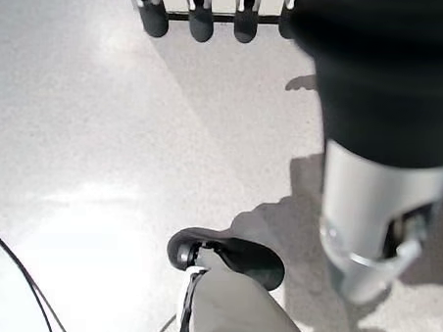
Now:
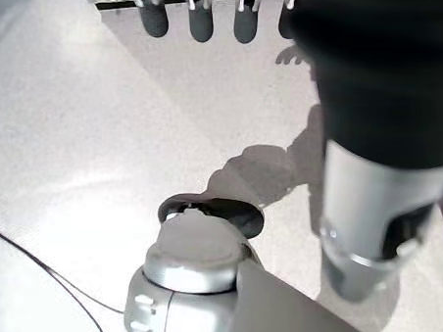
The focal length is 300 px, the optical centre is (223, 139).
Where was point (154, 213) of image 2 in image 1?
[163, 244]
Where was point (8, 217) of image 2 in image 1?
[10, 221]
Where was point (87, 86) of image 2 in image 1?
[117, 94]
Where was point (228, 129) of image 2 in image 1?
[258, 163]
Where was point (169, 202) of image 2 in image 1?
[181, 235]
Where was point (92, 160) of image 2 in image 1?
[108, 173]
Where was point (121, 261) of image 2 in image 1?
[117, 293]
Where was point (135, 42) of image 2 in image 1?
[174, 55]
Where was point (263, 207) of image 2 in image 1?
[284, 258]
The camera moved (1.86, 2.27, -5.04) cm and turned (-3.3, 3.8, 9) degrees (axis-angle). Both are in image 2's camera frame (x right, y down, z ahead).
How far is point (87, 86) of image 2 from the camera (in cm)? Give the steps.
Match in image 1: (117, 94)
Lens distortion: small
With the camera's turn undone = (117, 94) rotated by (3.3, -3.8, -9) degrees = (86, 94)
Parallax in y = 94 - 86 = 8 px, too small to triangulate
Depth ≈ 58.8 cm
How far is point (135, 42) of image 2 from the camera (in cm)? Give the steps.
Match in image 1: (174, 55)
Lens distortion: small
With the camera's turn undone = (174, 55) rotated by (3.3, -3.8, -9) degrees = (138, 45)
Parallax in x = 138 - 135 = 3 px, too small to triangulate
Depth ≈ 61.8 cm
